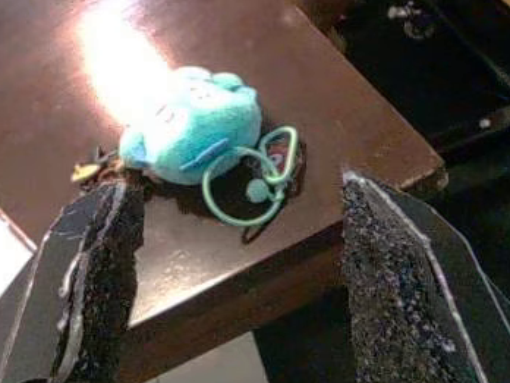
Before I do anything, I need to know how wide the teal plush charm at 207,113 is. 2.9 in
